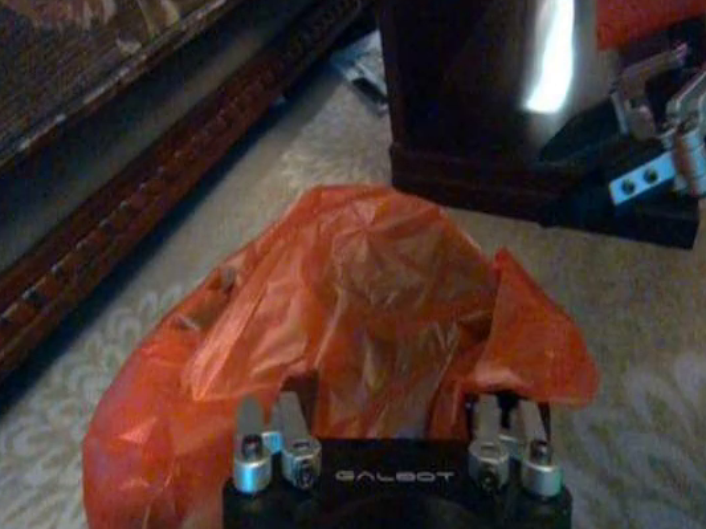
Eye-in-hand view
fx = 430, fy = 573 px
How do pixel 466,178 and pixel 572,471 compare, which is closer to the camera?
pixel 572,471

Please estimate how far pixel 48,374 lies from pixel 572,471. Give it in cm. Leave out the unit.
74.6

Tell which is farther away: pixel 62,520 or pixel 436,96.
pixel 436,96

